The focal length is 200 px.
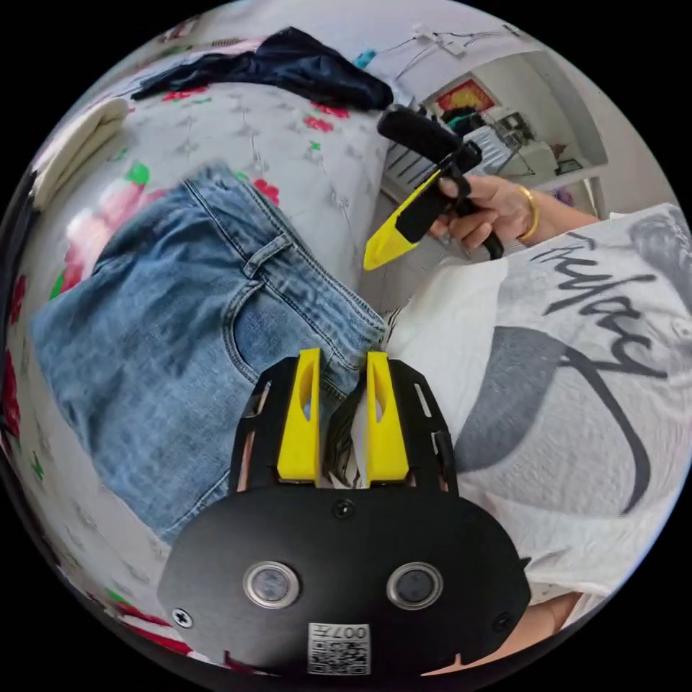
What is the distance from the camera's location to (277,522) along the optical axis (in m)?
0.041

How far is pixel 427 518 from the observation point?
0.140ft

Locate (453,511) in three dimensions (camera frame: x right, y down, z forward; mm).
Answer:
(30, 46, 43)

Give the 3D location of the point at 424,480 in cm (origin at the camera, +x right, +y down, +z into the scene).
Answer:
(2.6, 4.4, 5.9)

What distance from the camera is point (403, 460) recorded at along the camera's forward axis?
6.6 centimetres

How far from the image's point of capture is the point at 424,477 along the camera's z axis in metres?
0.060

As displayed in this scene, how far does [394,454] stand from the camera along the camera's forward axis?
68mm

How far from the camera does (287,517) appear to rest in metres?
0.043

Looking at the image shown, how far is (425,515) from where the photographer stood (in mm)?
43

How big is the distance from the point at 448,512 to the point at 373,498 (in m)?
0.023

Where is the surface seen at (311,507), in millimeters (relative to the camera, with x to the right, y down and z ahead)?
(-10, 43, 46)

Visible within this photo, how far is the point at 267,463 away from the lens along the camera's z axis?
2.42 inches

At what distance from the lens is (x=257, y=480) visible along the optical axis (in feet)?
0.184
